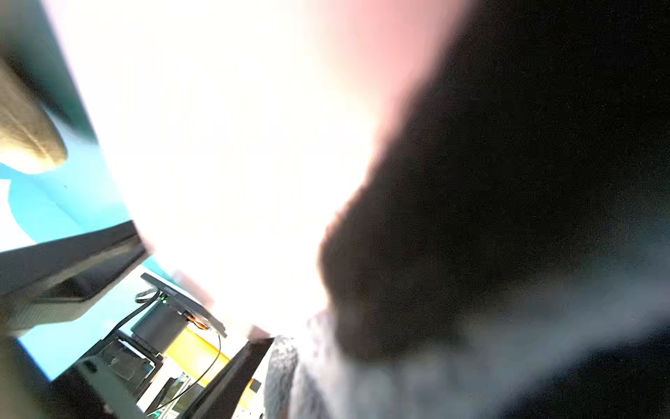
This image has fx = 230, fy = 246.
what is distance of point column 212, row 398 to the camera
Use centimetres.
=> 9.8 centimetres
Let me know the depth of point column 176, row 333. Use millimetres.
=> 348 millimetres
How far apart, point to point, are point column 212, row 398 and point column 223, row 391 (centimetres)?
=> 0.5 centimetres
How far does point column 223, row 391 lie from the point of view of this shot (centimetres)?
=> 10.0 centimetres
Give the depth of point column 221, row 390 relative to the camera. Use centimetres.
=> 10.0 centimetres
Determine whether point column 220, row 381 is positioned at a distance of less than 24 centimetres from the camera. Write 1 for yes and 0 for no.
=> 1
